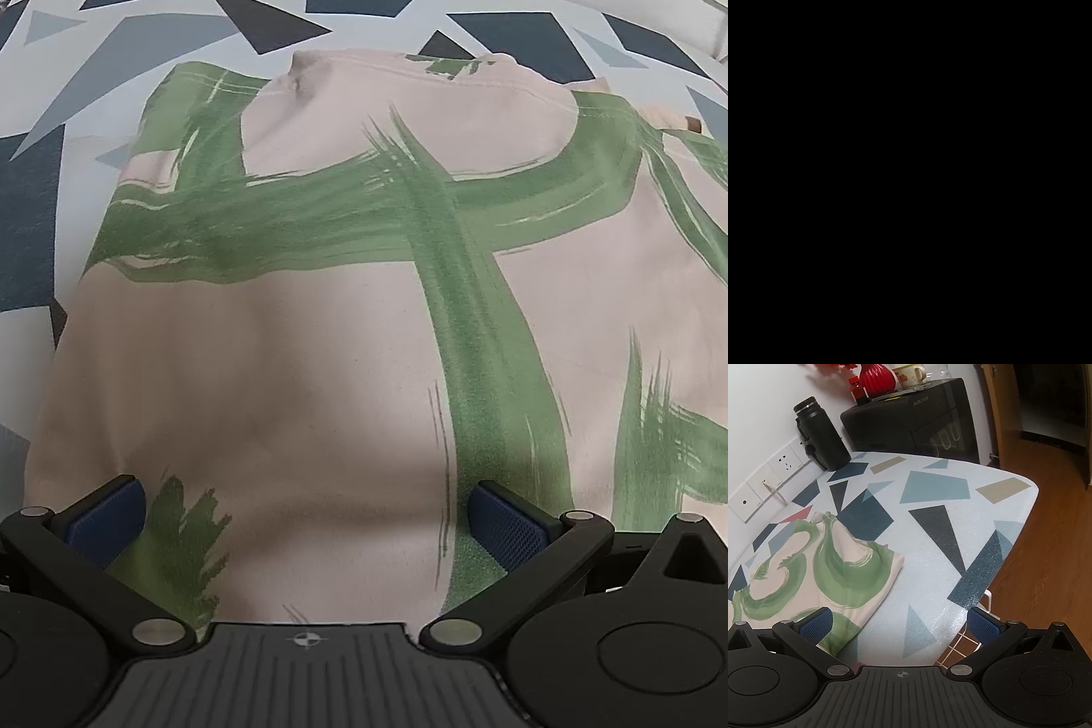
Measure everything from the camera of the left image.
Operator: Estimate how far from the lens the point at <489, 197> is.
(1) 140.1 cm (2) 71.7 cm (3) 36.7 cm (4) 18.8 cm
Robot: (4)
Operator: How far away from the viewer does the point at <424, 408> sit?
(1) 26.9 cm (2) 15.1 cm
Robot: (2)
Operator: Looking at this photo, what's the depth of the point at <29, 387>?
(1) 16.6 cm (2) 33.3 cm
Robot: (1)
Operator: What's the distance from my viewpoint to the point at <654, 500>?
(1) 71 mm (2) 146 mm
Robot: (2)
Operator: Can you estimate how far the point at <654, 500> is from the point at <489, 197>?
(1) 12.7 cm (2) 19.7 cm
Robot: (1)
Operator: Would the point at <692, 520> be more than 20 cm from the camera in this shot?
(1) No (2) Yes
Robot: (1)
